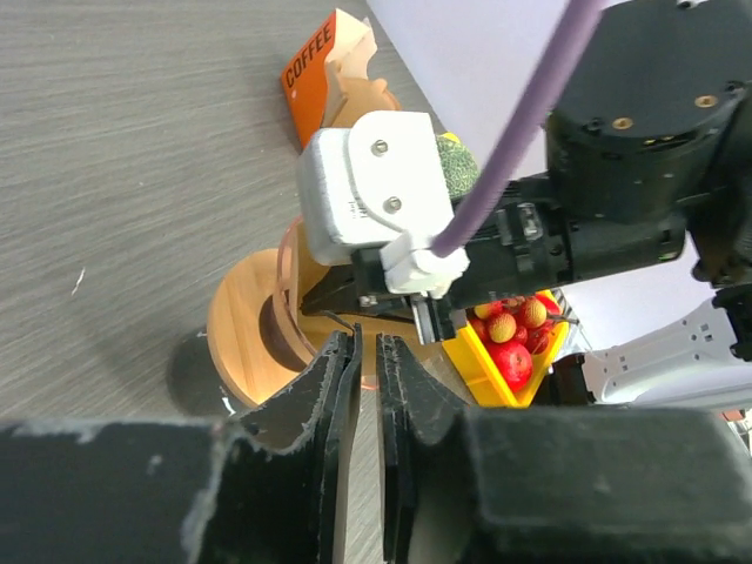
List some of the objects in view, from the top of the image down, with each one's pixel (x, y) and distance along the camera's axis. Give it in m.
red apple: [502, 327]; 0.587 m
round wooden object: [248, 360]; 0.279 m

